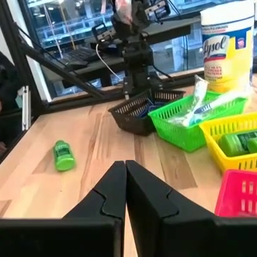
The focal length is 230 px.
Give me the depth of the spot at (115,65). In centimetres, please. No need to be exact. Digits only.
111
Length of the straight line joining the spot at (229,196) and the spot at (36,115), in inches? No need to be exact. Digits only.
28
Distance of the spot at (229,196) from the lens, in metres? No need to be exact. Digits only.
0.27
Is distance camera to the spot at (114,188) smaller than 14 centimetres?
yes
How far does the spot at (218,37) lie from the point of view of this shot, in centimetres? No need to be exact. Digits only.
55
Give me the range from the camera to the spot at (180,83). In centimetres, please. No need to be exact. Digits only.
79
